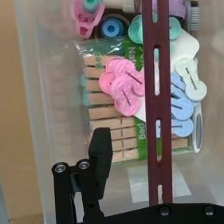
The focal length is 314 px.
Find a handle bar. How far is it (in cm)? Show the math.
Position in the image: (157, 33)
Edge pixels: (144, 60), (169, 59)
Apparent size = √((169 - 144)² + (60 - 59)²) = 25 px
True size ≈ 1.6 cm
Distance from the camera = focal length × true size / apparent size = 314 × 1.6 / 25 = 20.1 cm
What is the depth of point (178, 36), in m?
0.351
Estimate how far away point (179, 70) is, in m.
0.347
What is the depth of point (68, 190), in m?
0.145
